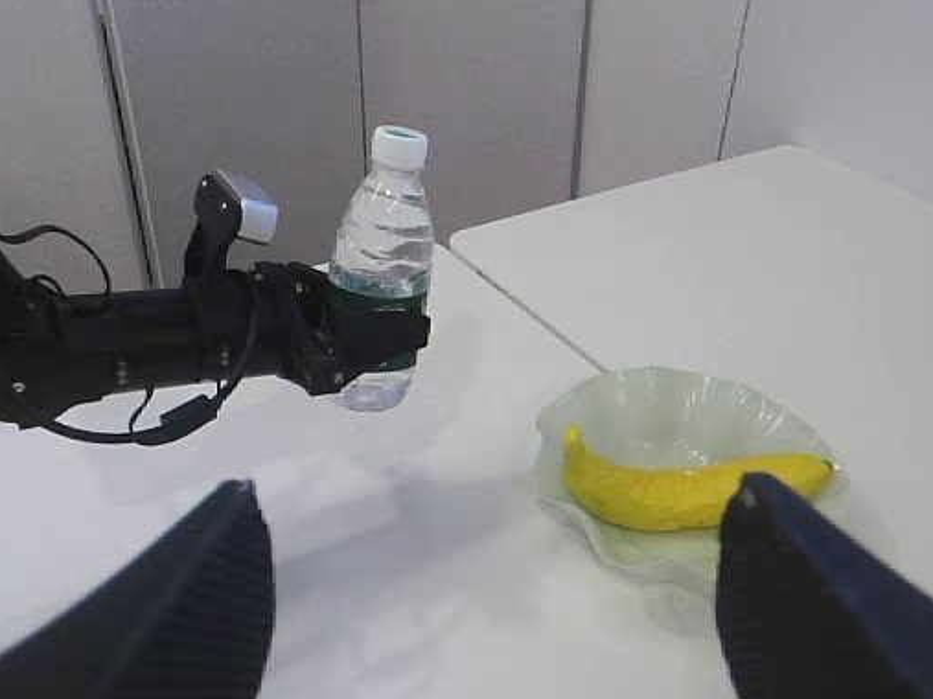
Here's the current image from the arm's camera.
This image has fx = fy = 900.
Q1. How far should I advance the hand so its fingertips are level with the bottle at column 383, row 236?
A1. Moving straight along its axis, the tool tip reaches the level of the bottle at column 383, row 236 after 0.398 m.

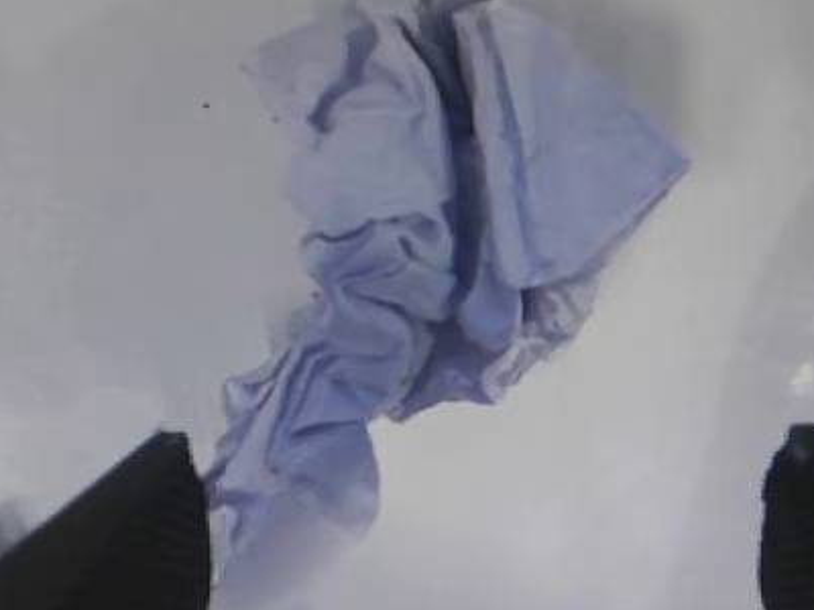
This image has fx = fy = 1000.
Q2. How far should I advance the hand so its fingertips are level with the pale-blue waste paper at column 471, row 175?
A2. Moving straight along its axis, the tool tip reaches the level of the pale-blue waste paper at column 471, row 175 after 0.036 m.

